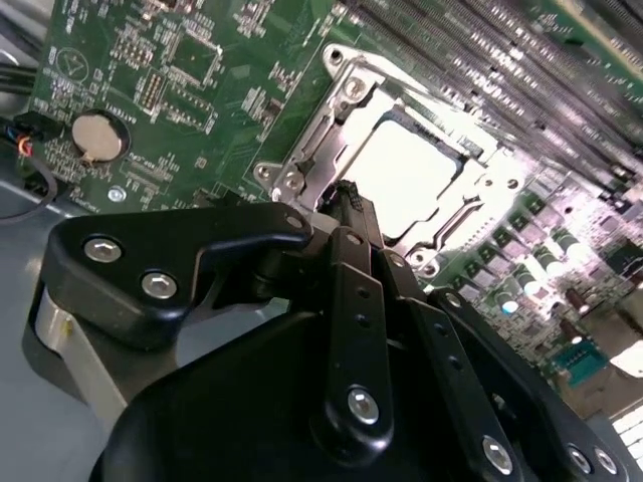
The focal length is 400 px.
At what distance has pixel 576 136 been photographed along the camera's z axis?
0.163 meters

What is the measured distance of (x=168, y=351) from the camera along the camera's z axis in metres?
0.075

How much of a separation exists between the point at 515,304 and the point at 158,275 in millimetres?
183

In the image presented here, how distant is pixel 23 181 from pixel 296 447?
0.602 ft

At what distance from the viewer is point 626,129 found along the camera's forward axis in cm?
16.0

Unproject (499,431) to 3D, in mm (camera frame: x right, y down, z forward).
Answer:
(33, 35, 72)

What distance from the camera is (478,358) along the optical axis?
0.341 ft

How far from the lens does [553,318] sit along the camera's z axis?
0.710 ft

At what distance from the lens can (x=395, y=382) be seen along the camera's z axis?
0.084 meters

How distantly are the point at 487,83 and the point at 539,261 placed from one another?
3.71 inches

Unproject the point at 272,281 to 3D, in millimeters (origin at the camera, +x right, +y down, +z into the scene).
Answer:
(-13, 12, 111)

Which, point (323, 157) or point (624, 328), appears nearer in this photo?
point (323, 157)

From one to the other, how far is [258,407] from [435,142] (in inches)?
5.15

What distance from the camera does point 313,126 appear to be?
16.1 centimetres

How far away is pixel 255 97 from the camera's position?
0.160m

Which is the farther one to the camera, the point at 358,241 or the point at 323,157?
the point at 323,157

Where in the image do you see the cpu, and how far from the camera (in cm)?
(402, 171), 16.6 cm

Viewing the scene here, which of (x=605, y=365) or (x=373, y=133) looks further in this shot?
(x=605, y=365)
